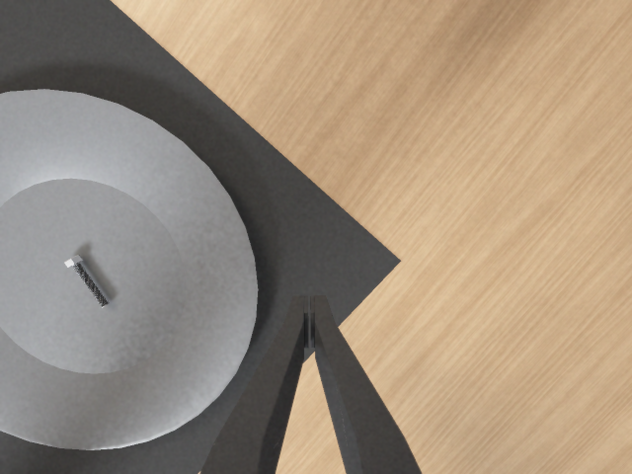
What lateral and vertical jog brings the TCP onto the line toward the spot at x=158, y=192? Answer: Left 3.9 in, then up 1.5 in.
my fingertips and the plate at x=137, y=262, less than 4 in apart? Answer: Nope.
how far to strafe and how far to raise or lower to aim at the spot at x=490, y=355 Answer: Right 5.4 in, then down 3.4 in.
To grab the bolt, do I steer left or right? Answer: Left.
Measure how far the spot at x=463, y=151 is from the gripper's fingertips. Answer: 6.5 in.
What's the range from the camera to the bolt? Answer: 9.3 in.
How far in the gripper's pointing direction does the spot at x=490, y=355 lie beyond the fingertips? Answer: 4.0 in.
